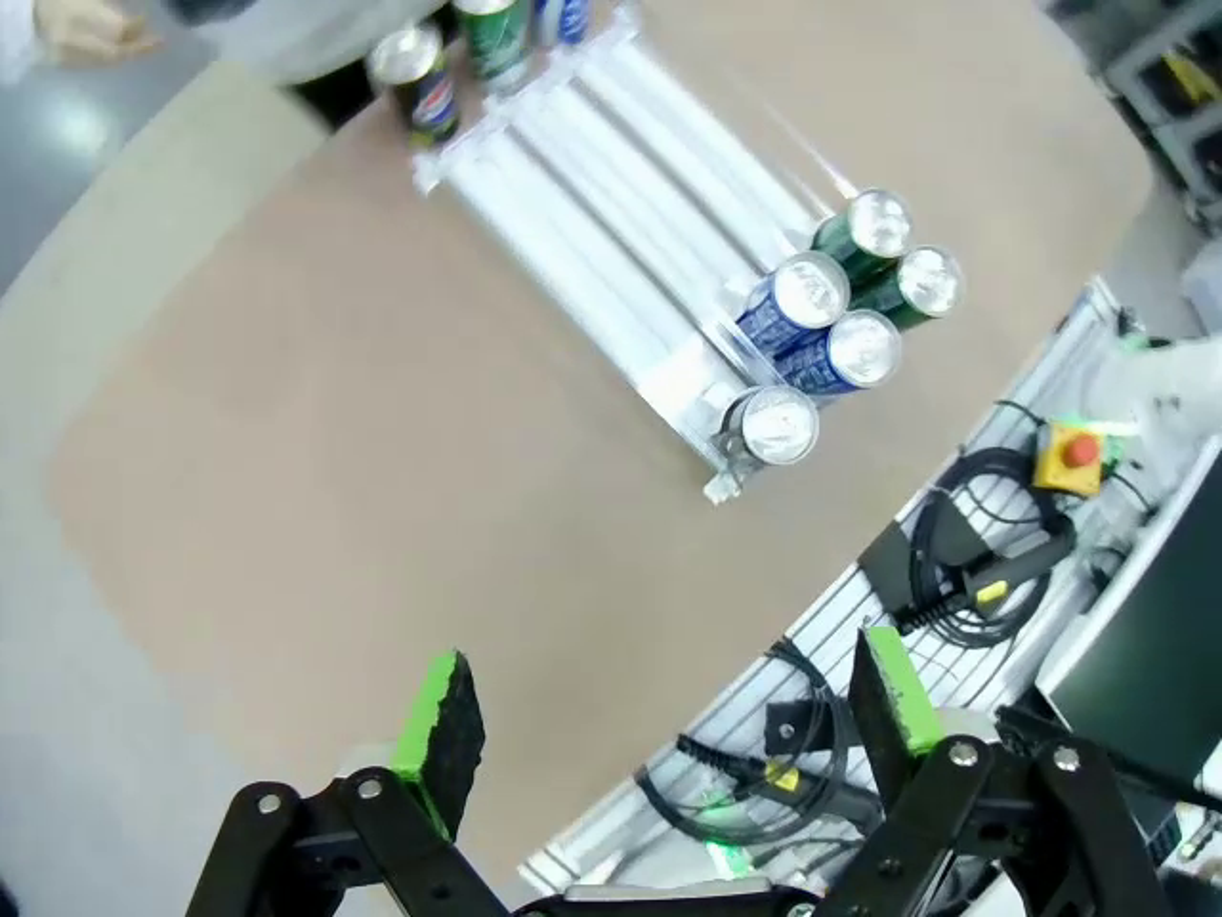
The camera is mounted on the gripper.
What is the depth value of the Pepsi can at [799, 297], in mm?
430 mm, roughly.

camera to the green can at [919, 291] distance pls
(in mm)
The depth is 434 mm.

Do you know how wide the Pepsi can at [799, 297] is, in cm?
The Pepsi can at [799, 297]: about 4.6 cm.

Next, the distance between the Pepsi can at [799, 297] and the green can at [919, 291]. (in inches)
Straight line: 3.6 in.

